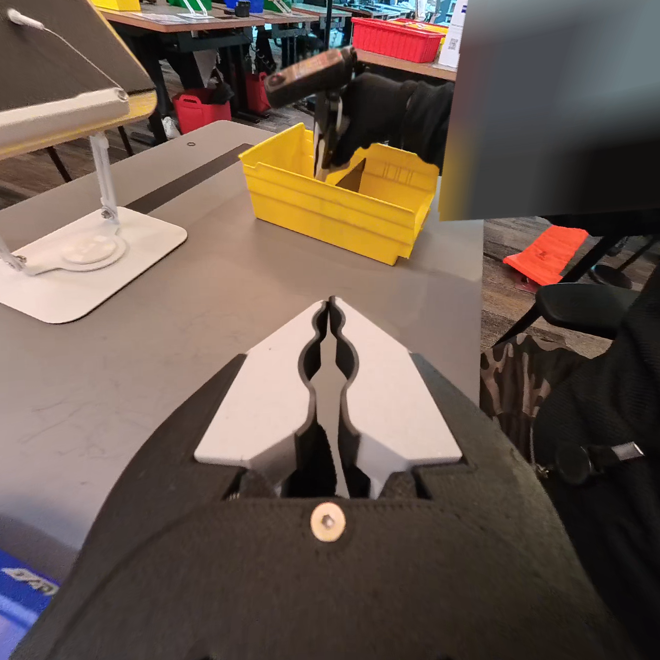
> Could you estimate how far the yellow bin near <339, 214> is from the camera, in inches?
about 16.6 in
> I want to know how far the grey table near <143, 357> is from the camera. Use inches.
about 12.2 in
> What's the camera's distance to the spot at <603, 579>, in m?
about 0.193 m
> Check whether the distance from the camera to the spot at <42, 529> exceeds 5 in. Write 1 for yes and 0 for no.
1
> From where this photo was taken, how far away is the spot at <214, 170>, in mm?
about 602 mm
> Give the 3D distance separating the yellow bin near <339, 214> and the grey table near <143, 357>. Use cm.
about 32.5 cm
